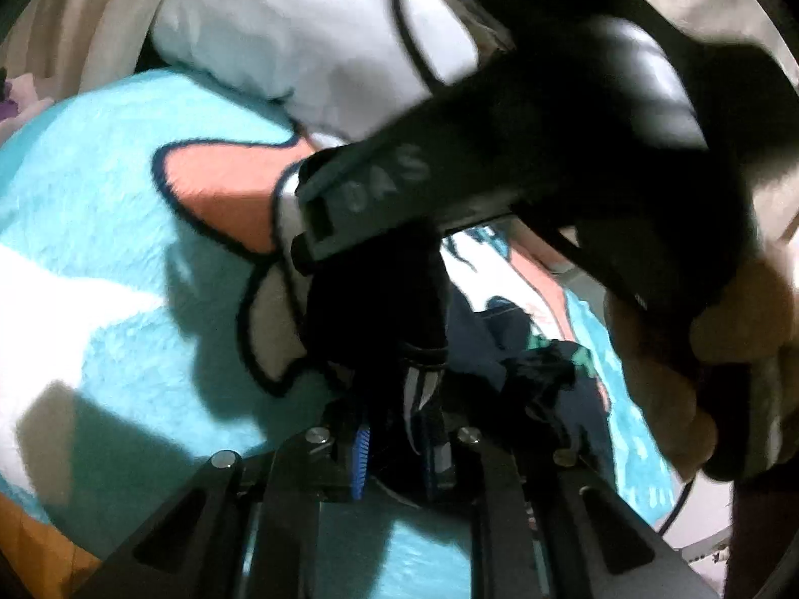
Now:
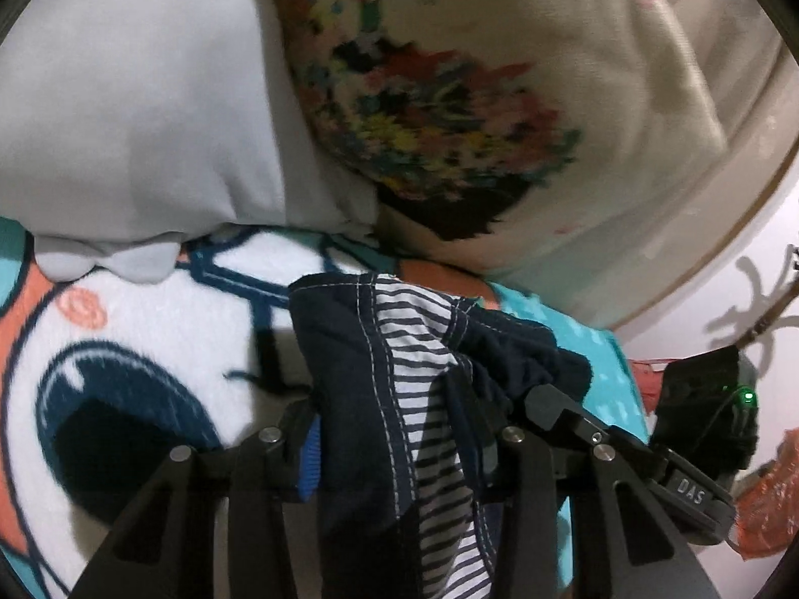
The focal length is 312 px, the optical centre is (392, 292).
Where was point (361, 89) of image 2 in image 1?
hidden
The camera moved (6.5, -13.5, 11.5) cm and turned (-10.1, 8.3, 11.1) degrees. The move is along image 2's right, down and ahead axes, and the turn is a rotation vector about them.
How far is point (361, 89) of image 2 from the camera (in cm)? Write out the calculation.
In image 1: hidden, so can't triangulate
Estimated depth ≈ 12.9 cm
